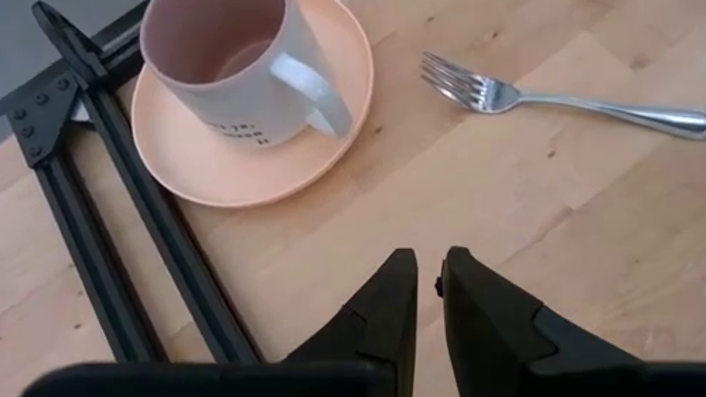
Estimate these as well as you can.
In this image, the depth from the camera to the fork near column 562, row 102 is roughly 29.8 centimeters.
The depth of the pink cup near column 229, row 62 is 34.9 centimeters.
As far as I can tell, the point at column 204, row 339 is 29.1 centimeters from the camera.
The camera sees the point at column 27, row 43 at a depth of 169.8 centimeters.
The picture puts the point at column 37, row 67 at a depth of 165.2 centimeters.
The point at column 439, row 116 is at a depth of 31.8 centimeters.
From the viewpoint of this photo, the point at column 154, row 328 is 31.6 centimeters away.
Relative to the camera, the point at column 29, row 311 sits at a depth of 34.1 centimeters.
